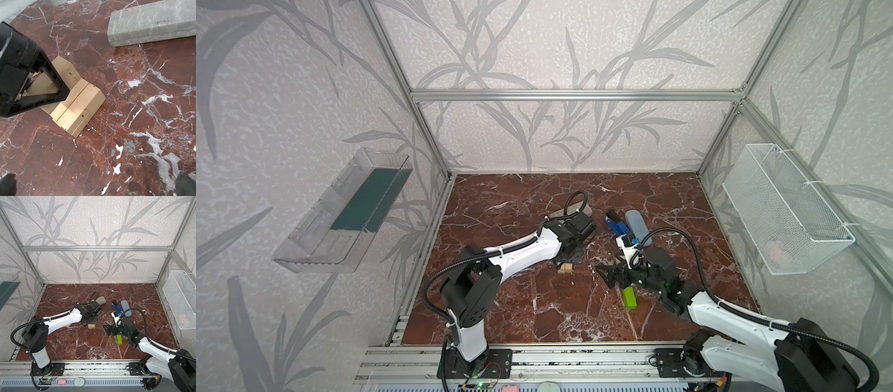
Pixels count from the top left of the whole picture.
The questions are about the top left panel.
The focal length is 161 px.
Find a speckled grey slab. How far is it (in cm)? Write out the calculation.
Position in the image: (158, 18)
Endpoints: (153, 2), (161, 40)
Apparent size = √((161 - 153)² + (40 - 2)²) = 39 px
Actual size ≈ 7.1 cm
Distance from the camera = focal length · actual size / apparent size = 161 · 7.1 / 39 = 29.3 cm
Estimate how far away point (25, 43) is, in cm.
11.0
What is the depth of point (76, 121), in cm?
23.2
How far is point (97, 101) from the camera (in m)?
0.249
